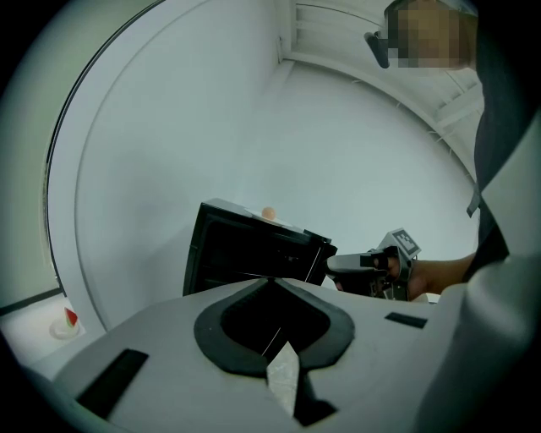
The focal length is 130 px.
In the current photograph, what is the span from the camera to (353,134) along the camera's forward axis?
88.9 cm

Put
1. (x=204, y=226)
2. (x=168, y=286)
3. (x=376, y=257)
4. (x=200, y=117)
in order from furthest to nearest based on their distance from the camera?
(x=168, y=286) → (x=200, y=117) → (x=204, y=226) → (x=376, y=257)

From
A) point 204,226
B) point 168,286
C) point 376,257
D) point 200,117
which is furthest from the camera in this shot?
point 168,286

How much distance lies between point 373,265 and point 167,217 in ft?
2.625

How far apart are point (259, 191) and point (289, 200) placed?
0.796 ft

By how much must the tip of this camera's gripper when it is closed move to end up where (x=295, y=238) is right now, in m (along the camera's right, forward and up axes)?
(0.064, 0.259, -0.012)

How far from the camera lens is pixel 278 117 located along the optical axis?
3.080 feet

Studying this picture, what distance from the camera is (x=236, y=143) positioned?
35.02 inches

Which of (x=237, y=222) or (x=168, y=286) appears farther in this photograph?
(x=168, y=286)

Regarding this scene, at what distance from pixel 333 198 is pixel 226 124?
92.8 cm

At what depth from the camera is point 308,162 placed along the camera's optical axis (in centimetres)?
93.0

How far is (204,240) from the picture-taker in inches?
11.13

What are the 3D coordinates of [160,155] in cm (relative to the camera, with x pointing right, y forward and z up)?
(-45.8, 39.9, 25.2)

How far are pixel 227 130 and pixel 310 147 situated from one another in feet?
2.084

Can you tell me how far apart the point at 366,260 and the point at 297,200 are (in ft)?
2.619

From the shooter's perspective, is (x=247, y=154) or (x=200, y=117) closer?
(x=200, y=117)

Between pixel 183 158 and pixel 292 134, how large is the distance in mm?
825

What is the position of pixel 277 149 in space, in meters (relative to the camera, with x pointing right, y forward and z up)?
(0.053, 0.949, 0.534)

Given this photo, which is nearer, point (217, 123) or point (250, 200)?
point (217, 123)

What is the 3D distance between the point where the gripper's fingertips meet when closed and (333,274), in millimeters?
120

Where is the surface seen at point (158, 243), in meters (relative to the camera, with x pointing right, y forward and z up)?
(-0.582, 0.527, -0.145)

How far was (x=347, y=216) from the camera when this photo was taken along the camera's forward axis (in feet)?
3.006

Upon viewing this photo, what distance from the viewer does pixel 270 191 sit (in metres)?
0.964

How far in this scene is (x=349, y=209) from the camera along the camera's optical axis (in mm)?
913

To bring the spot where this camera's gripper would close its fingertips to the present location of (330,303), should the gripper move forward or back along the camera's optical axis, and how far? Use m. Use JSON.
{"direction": "back", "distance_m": 0.044}

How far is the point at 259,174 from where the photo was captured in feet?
3.174

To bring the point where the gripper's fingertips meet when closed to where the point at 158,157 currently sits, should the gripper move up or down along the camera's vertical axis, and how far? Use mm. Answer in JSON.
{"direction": "up", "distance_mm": 294}
